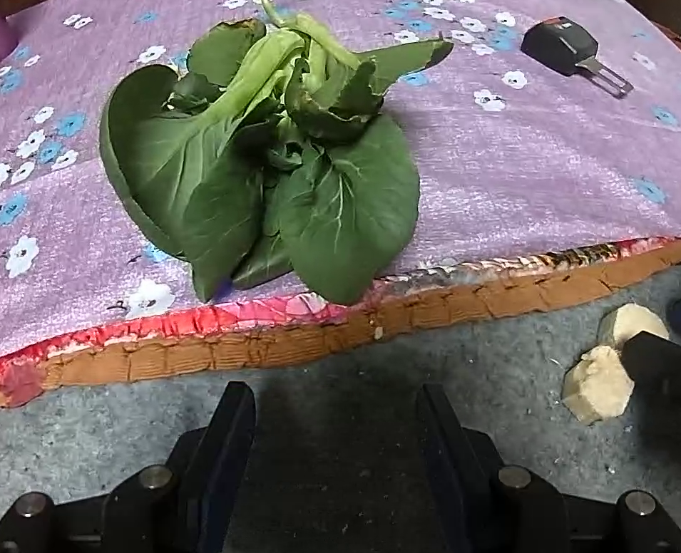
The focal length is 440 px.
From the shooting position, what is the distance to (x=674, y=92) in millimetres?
254

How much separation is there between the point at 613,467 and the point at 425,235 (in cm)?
11.5

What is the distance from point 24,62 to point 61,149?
7.77 inches

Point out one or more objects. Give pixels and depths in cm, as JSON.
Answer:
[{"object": "car key", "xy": [568, 48], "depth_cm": 24.1}]

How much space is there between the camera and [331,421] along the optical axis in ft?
0.44

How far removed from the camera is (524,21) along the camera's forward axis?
294 mm

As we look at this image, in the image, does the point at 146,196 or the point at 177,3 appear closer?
the point at 146,196

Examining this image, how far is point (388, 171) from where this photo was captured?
13.9cm

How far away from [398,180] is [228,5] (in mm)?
293

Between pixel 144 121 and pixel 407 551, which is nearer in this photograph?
pixel 407 551

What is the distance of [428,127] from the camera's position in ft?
0.71

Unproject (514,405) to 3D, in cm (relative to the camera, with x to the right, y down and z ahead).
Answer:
(5.9, 4.3, 13.6)

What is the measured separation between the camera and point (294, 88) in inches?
5.52

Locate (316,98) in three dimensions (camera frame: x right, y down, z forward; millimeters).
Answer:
(-8, -57, 133)

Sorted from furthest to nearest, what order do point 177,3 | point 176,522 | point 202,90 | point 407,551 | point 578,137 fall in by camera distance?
point 177,3 → point 578,137 → point 202,90 → point 407,551 → point 176,522

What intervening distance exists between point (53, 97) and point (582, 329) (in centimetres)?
35.9

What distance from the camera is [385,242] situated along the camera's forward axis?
139 mm

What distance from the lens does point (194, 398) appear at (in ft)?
0.45
